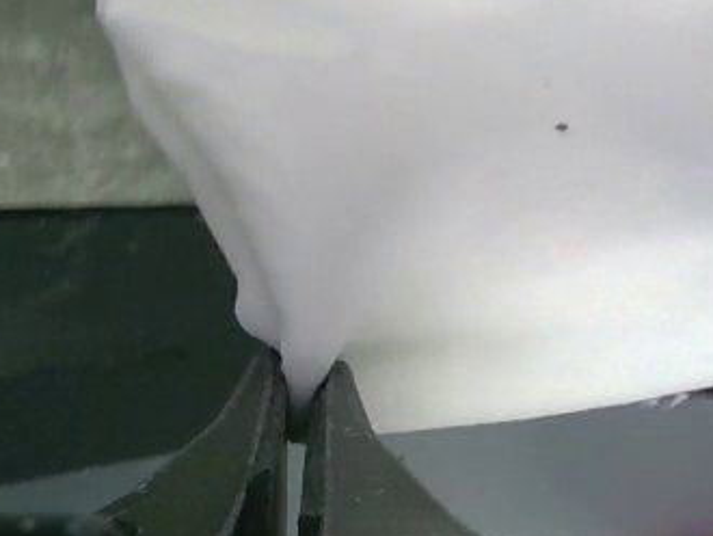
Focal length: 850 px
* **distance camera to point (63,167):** 283 mm
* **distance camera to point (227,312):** 345 mm
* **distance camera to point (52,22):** 256 mm
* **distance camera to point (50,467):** 342 mm
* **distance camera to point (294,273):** 146 mm
